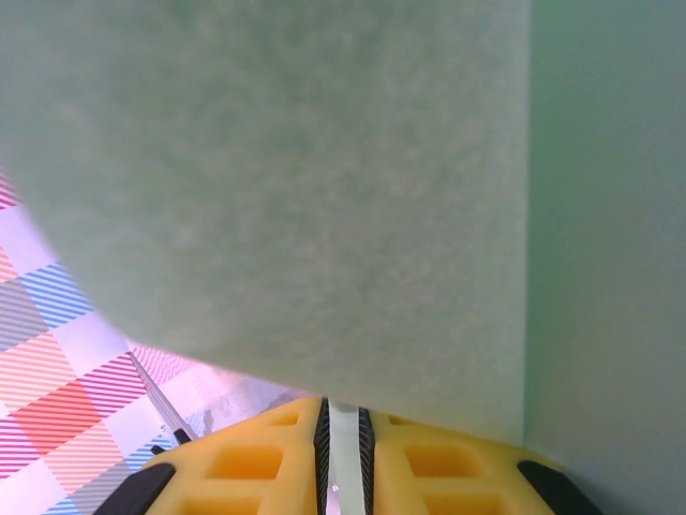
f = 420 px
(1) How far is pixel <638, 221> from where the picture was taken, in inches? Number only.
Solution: 1.6
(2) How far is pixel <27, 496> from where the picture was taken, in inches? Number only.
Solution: 23.7
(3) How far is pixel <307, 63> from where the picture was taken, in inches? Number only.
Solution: 1.7
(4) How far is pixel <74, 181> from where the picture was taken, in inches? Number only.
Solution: 1.9
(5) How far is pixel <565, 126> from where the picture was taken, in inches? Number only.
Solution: 1.6
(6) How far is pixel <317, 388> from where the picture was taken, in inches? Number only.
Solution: 2.6
